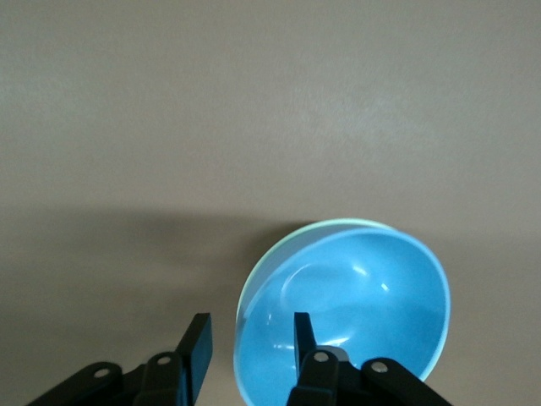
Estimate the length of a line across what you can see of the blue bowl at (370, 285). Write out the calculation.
Actual size ~ 13.6 cm
Opposite edges: (237, 325), (448, 286)
Apparent size = sqrt((448 - 237)**2 + (325 - 286)**2) = 215 px
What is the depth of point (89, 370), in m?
0.107
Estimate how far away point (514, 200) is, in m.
0.251
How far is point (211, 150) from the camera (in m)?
0.239
